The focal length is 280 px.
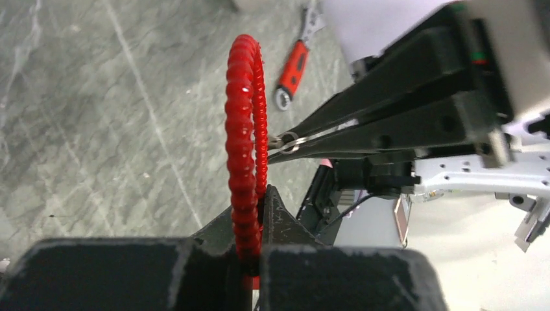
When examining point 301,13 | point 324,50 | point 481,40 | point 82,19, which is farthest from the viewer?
point 324,50

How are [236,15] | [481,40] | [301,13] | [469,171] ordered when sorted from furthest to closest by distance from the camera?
[301,13] → [469,171] → [236,15] → [481,40]

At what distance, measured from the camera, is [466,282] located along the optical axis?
4.951ft

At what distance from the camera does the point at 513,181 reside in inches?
14.61

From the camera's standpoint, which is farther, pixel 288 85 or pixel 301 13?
pixel 301 13

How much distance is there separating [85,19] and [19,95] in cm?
8.0

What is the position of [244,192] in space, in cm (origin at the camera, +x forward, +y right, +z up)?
(7.2, -0.8, -0.9)

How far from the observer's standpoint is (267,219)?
95mm

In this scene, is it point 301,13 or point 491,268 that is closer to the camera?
point 301,13

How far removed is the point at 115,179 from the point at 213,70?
164mm

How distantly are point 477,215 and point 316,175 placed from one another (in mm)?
1134

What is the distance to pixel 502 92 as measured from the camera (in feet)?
0.402

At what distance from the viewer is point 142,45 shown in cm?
26.2

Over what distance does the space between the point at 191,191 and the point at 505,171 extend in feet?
1.352

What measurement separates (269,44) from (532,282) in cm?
167.2

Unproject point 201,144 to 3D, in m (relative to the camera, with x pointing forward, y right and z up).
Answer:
(0.309, -0.080, 0.014)

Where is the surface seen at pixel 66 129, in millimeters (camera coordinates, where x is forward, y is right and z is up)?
(212, -159, 21)

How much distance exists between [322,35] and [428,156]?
0.438m

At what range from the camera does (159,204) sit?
0.268 metres

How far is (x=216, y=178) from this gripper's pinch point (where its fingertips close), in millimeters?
184

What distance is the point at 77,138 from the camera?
0.218 meters

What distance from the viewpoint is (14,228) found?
187mm

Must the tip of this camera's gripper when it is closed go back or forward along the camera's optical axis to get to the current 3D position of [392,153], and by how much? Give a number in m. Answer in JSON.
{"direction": "forward", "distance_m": 0.038}

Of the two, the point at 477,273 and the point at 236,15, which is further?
the point at 477,273

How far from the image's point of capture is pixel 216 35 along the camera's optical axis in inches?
13.16

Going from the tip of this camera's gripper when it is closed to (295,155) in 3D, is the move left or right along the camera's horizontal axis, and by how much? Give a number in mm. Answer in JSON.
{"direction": "right", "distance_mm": 19}

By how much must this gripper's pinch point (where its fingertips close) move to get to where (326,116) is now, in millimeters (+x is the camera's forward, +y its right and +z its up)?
(15, 37, 42)
